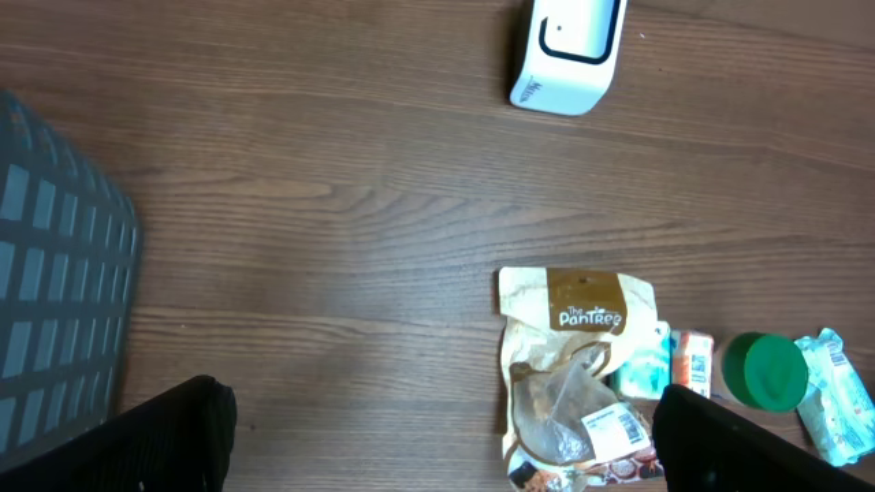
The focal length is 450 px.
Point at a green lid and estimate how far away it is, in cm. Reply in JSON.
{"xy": [763, 361], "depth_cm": 37.9}
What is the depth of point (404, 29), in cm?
45.9
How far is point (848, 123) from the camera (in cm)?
54.8
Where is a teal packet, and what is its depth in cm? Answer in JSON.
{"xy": [837, 410], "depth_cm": 45.1}
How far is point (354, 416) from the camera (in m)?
0.39
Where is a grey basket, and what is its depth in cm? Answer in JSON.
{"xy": [71, 237], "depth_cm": 25.6}
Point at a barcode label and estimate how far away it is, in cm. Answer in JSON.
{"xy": [630, 425], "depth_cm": 37.4}
